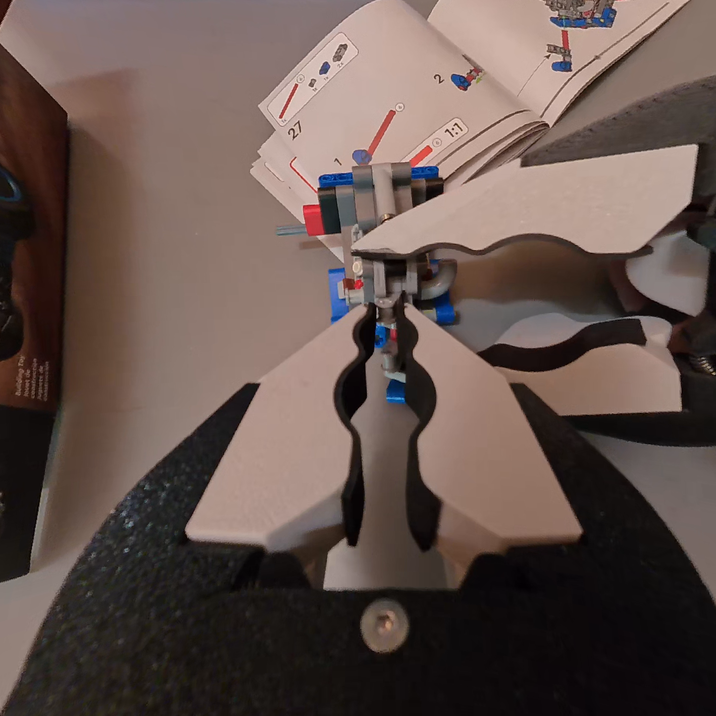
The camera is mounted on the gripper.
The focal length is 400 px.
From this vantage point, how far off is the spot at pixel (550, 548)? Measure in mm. 61 mm
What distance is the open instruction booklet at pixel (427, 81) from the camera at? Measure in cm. 20 cm
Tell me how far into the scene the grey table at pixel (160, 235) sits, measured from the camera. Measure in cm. 23 cm
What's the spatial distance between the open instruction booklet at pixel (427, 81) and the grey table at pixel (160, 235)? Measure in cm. 17 cm
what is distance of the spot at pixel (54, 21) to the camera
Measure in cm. 29 cm
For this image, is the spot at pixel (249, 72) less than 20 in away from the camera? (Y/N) Y
